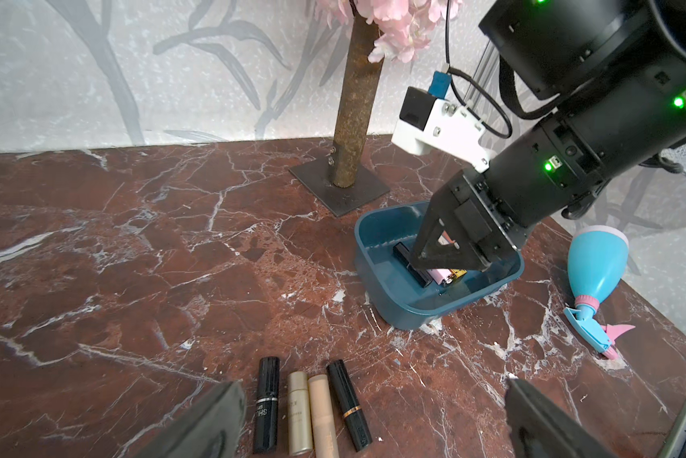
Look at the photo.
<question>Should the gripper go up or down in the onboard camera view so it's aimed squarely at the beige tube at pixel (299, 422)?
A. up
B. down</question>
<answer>B. down</answer>
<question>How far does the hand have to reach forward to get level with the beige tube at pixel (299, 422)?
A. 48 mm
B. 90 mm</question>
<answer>B. 90 mm</answer>
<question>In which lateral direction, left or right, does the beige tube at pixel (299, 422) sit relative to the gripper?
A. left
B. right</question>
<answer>A. left</answer>
